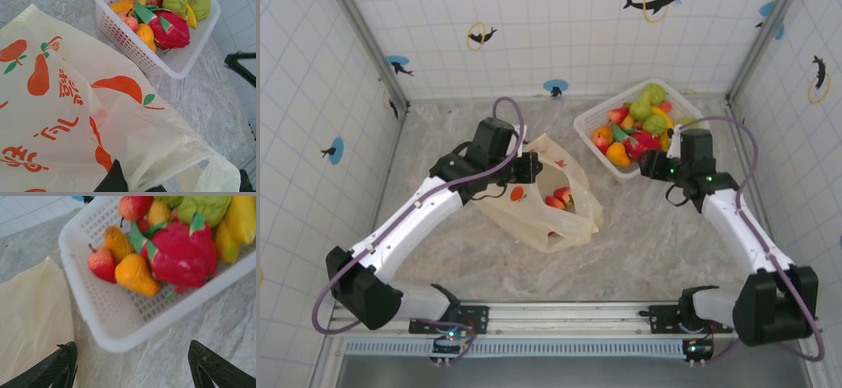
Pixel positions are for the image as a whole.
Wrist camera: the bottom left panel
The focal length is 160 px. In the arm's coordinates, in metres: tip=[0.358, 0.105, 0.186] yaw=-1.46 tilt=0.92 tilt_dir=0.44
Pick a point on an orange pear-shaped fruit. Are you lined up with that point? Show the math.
Orange pear-shaped fruit: pixel (134, 274)
Where the gripper would land, going straight down: (176, 354)
Offset right in the picture ≈ -0.044 m
Offset up in the picture ≈ 0.119 m
Picture right, in the arm's axes = (cos(yaw), sin(yaw)) = (cos(-1.46), sin(-1.46)) = (0.111, -0.994)
Picture up, in the arm's axes = (-sin(yaw), cos(yaw)) = (0.994, 0.111)
Move = offset right × picture right + offset up × picture up = -0.044 × (0.111, -0.994) + 0.119 × (0.994, 0.111) = (0.113, 0.057) m
Goal = tip + move = (0.358, 0.105) + (0.113, 0.057) = (0.471, 0.162) m
Distance to move = √(0.113² + 0.057²) = 0.127 m
Lined up (within 0.02 m)? 0.127 ≥ 0.02, so no
